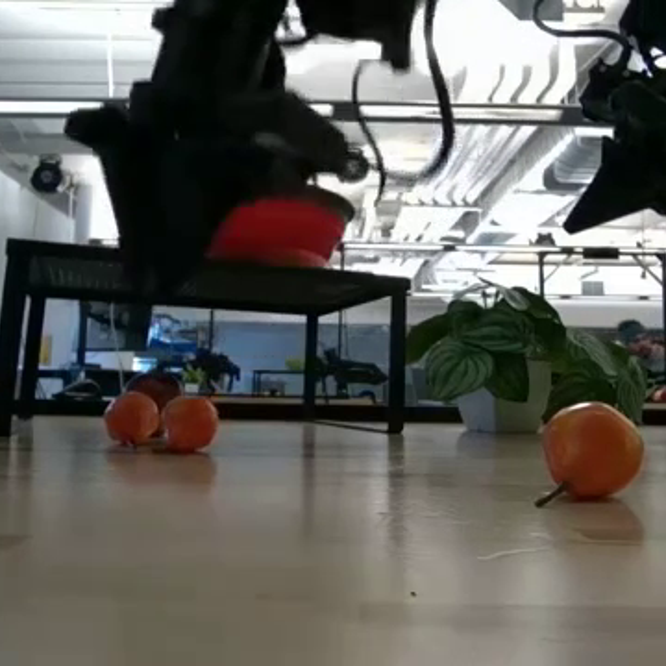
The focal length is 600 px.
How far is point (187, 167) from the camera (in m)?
0.29
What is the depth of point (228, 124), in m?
0.26
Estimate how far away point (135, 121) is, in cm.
32.9
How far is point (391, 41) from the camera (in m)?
0.32
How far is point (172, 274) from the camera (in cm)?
31.1
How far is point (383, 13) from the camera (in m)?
0.30
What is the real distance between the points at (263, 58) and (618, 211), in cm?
34.3
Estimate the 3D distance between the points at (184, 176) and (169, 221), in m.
0.02
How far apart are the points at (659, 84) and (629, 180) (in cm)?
7.7
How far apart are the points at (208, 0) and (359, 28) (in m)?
0.08
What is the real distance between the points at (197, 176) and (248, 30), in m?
0.08
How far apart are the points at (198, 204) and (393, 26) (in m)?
0.13
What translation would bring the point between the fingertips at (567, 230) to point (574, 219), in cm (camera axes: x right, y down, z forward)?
0.3, -0.8, -0.8
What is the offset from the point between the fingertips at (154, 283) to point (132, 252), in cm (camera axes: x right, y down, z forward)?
-1.3, -1.7, 0.2
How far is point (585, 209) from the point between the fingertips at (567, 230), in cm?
2.3
